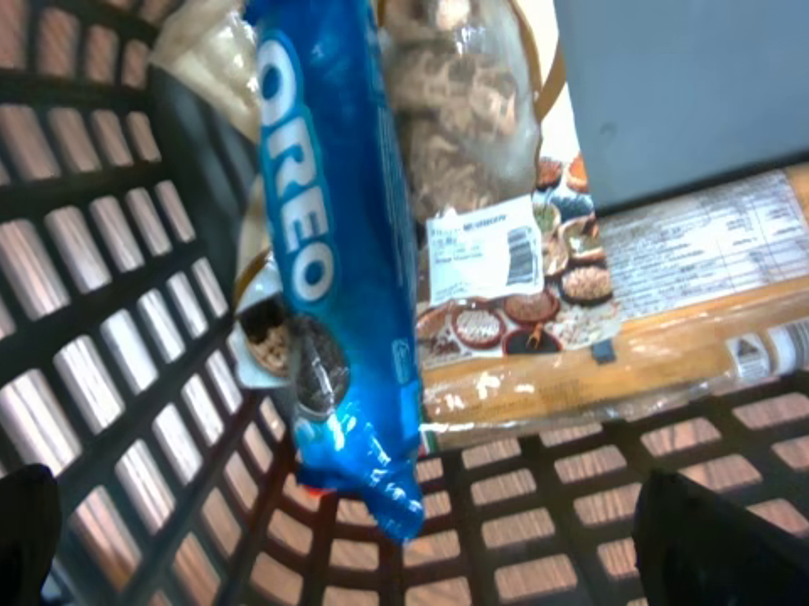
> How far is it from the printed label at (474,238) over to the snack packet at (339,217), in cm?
6.0 centimetres
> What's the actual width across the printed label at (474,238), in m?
0.045 metres
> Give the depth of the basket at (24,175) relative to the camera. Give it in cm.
17.4 centimetres
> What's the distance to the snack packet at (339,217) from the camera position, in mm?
172 millimetres
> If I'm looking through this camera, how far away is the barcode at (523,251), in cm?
21.2 centimetres
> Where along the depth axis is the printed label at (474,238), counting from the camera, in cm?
20.5 centimetres
